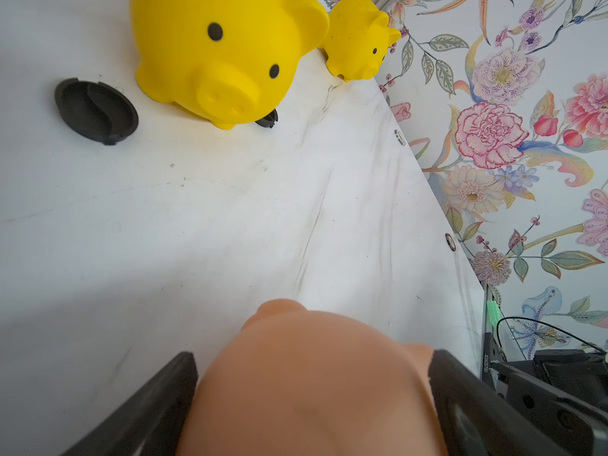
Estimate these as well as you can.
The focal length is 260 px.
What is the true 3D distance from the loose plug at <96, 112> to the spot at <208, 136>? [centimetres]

6.8

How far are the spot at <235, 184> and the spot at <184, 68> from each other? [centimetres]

7.7

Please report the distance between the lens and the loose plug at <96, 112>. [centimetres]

14.2

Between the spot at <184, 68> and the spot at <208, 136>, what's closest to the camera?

spot at <184, 68>

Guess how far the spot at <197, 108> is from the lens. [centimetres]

16.0

